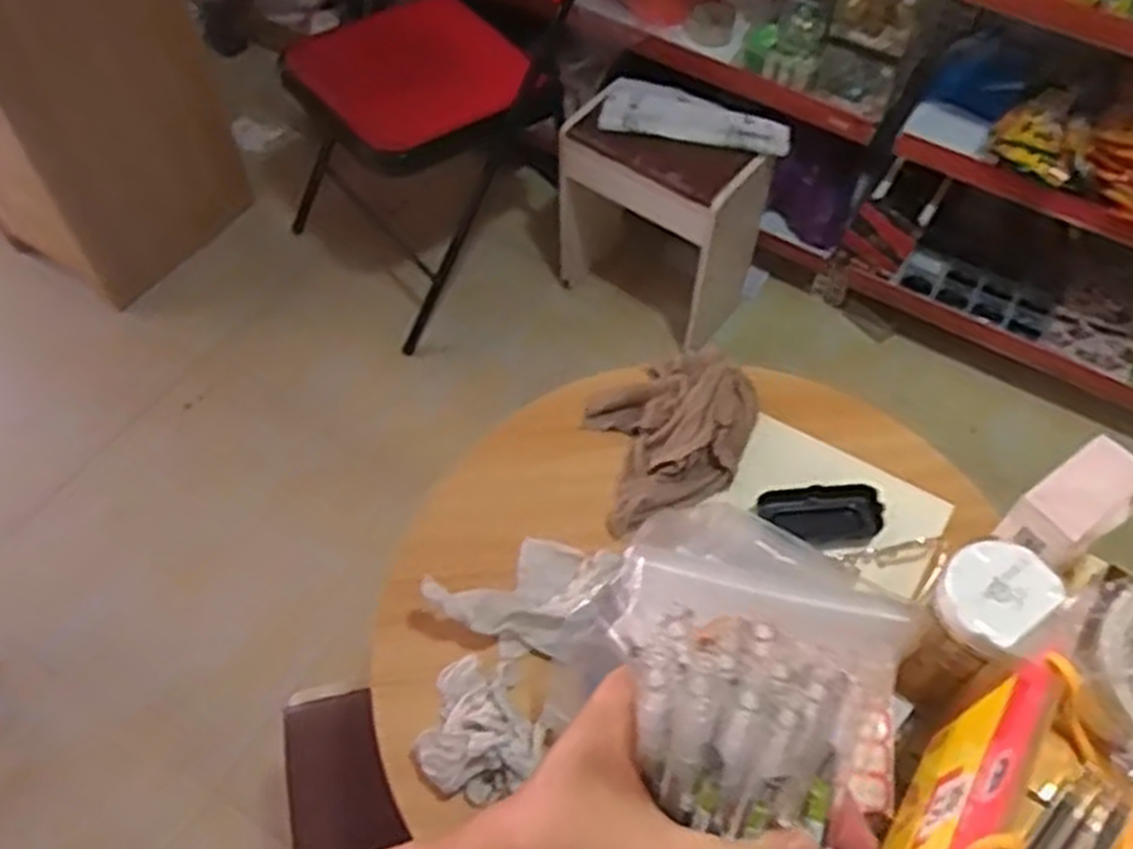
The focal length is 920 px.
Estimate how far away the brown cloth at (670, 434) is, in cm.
85.4
